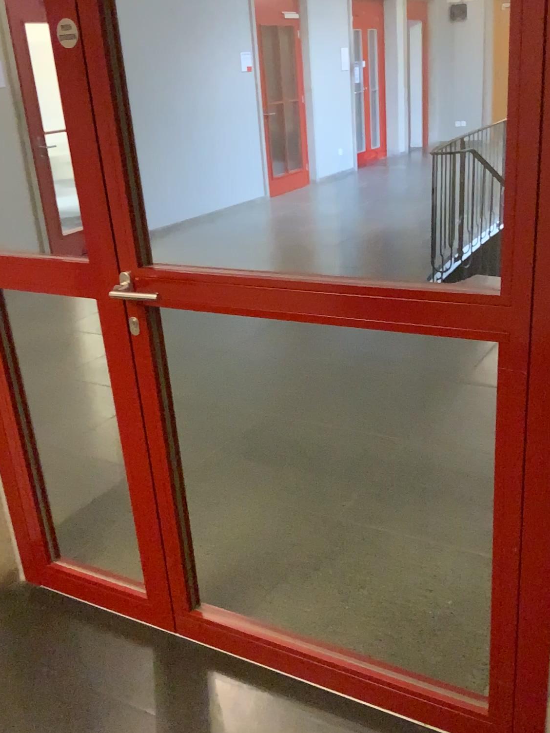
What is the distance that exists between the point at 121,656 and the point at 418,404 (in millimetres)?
1943

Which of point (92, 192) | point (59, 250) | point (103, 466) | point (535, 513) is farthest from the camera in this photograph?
point (103, 466)

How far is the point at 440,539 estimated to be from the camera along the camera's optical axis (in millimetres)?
2611

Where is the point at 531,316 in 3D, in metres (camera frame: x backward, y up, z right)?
(-1.41, 0.09, 0.47)

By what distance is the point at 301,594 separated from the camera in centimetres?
241

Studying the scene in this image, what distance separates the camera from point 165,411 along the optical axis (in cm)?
203

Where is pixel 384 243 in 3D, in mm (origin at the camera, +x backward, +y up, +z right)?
(-4183, 662, 593)

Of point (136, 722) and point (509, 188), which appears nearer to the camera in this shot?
point (509, 188)

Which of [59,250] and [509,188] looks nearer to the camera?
[509,188]

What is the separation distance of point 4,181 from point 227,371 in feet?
7.10

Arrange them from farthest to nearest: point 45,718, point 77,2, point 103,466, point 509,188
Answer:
point 103,466, point 45,718, point 77,2, point 509,188

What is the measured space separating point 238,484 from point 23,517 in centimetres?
91

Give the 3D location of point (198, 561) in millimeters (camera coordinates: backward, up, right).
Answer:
(-2628, -659, -258)

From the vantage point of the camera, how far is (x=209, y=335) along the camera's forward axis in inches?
190

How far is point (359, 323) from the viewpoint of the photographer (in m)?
1.57

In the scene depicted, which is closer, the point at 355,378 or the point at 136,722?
the point at 136,722

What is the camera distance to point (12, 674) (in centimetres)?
216

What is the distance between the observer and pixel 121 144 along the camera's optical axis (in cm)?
183

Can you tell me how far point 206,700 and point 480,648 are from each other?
753 millimetres

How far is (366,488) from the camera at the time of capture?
2.98 metres

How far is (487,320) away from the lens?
1448 mm

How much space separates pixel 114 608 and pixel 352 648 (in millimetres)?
730

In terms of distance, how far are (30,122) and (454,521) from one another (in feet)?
6.41
